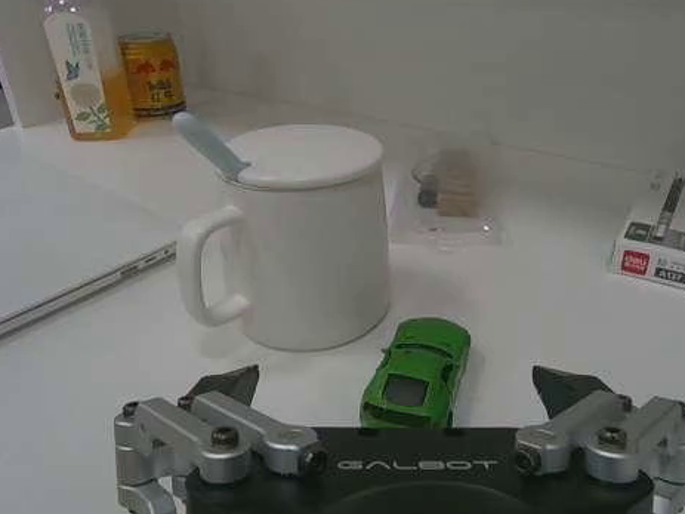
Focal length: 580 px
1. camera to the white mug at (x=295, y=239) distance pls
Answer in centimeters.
27.3 cm.
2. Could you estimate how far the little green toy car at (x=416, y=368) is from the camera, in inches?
10.0 in.
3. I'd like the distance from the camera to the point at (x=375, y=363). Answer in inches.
11.6 in.
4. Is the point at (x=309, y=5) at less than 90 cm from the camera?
Yes.
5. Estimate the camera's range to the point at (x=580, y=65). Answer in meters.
0.490 m.
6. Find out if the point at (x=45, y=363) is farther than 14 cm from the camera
Yes.
